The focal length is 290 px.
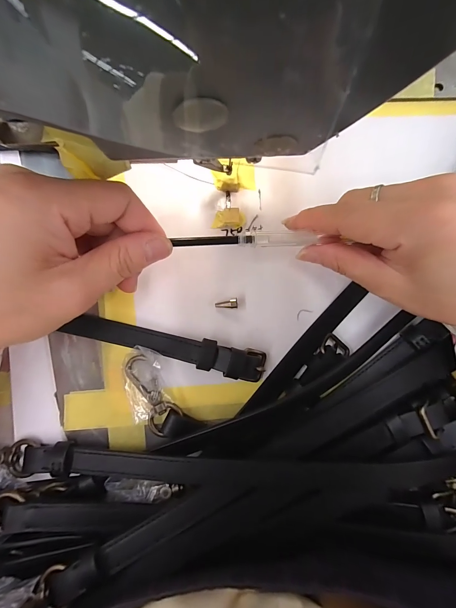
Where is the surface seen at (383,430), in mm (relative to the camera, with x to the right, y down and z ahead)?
(96, 79, 179)

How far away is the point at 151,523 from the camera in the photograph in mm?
167

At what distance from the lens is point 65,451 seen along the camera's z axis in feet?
0.59

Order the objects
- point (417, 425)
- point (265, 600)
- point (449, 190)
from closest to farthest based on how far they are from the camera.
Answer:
point (449, 190)
point (265, 600)
point (417, 425)

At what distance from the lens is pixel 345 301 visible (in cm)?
20.4

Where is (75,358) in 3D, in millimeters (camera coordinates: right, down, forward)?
(-103, 37, 196)

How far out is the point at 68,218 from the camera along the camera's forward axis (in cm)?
11.4

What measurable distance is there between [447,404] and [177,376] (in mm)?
177

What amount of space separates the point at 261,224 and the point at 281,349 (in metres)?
0.09

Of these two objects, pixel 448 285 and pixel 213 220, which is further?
pixel 213 220

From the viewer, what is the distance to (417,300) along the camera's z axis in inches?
5.78

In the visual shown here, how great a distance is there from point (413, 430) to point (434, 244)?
0.12 metres

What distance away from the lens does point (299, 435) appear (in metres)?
0.19

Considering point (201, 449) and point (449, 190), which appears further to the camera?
point (201, 449)

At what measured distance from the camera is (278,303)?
206mm

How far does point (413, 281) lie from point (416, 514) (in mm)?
144

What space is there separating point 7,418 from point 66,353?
0.06 meters

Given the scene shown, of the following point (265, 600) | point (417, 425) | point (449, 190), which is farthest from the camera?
point (417, 425)

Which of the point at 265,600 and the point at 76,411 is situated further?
the point at 76,411

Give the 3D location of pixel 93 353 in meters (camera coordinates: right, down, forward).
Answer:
(-0.092, 0.033, 0.197)

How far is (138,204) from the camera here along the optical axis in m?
0.14

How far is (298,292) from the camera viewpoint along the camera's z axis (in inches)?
8.14

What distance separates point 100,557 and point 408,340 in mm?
229
